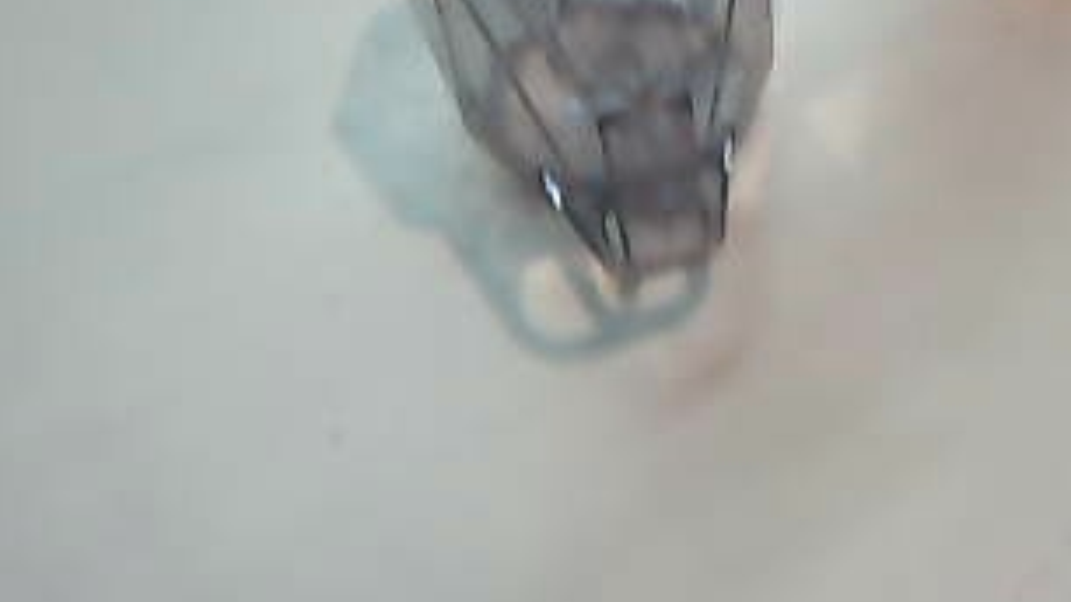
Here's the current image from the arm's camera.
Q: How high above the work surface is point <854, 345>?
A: Roughly 0.000 metres
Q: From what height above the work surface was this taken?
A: Roughly 0.291 metres
